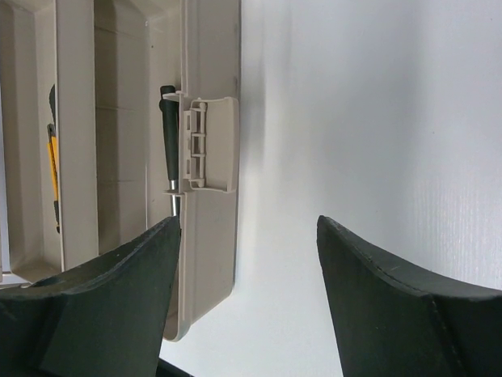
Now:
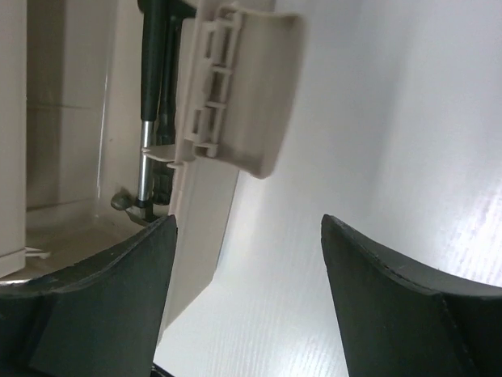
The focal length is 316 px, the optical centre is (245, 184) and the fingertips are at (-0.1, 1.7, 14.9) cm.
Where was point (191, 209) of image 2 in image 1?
[198, 225]
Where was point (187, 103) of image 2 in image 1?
[181, 157]
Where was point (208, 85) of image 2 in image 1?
[191, 144]
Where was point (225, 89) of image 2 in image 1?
[202, 145]
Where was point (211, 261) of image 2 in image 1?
[227, 273]
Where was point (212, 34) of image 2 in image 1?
[189, 116]
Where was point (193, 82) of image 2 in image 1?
[183, 146]
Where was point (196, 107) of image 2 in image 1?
[186, 158]
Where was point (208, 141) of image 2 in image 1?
[197, 177]
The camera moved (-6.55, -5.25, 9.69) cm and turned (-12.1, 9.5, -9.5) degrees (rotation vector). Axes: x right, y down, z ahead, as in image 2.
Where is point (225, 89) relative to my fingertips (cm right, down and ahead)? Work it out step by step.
Same point in image 1: (202, 145)
Lens distortion: small
Without the rotation = (202, 145) rotated by (12.1, -9.5, 9.5) degrees = (157, 60)
Shift in x = 157 − 225 = -68 px
Pixels from centre = 157 − 245 = -88 px
Depth = (focal length × move right − pixels from centre × move ahead) ÷ shift = (316 × (-6.55) − (-88) × 9.69) ÷ (-68) = (-2069.8 − (-852.72)) ÷ (-68) = -1217.08 ÷ (-68) = 17.9 cm
Right of the camera = (x − centre x) × depth ÷ focal length = (225 − 245) × 17.9 ÷ 316 = -1.1 cm
Down from the camera = (y − centre y) × depth ÷ focal length = (89 − 184) × 17.9 ÷ 316 = -5.4 cm
Offset = (right, down, depth) − fingertips = (-1.1, -5.4, 17.9) − (-0.1, 1.7, 14.9) = (-1.0, -7.1, 3.0) cm
Between the fingers? no
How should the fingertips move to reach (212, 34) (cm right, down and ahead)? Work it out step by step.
Same point in image 1: (189, 116)
Lens distortion: small
Without the rotation = (189, 116) rotated by (12.1, -9.5, 9.5) degrees = (146, 23)
Shift in x = 146 − 212 = -66 px
Pixels from centre = 146 − 245 = -99 px
Depth = (focal length × move right − pixels from centre × move ahead) ÷ shift = (316 × (-6.55) − (-99) × 9.69) ÷ (-66) = (-2069.8 − (-959.31)) ÷ (-66) = -1110.49 ÷ (-66) = 16.8 cm
Right of the camera = (x − centre x) × depth ÷ focal length = (212 − 245) × 16.8 ÷ 316 = -1.8 cm
Down from the camera = (y − centre y) × depth ÷ focal length = (34 − 184) × 16.8 ÷ 316 = -8.0 cm
Offset = (right, down, depth) − fingertips = (-1.8, -8.0, 16.8) − (-0.1, 1.7, 14.9) = (-1.7, -9.7, 1.9) cm
Between the fingers? no
